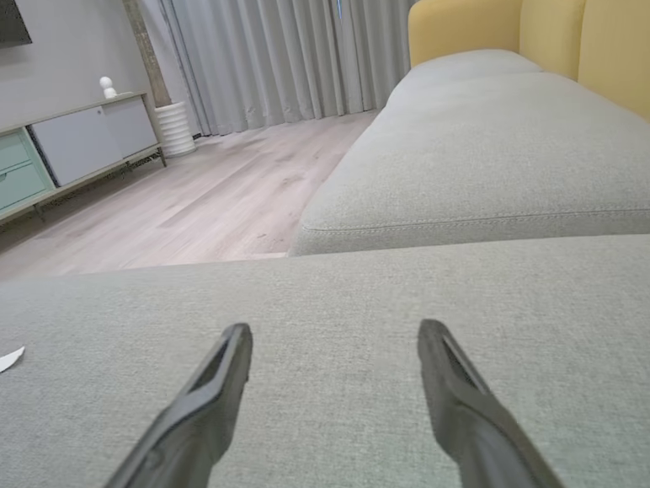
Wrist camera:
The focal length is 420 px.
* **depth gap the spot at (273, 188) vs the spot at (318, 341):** 1.8 metres
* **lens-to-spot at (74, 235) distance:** 1.9 metres
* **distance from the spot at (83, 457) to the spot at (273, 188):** 1.9 metres
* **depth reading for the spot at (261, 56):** 3.6 metres
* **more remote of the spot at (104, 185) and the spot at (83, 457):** The spot at (104, 185)
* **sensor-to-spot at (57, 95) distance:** 2.6 metres
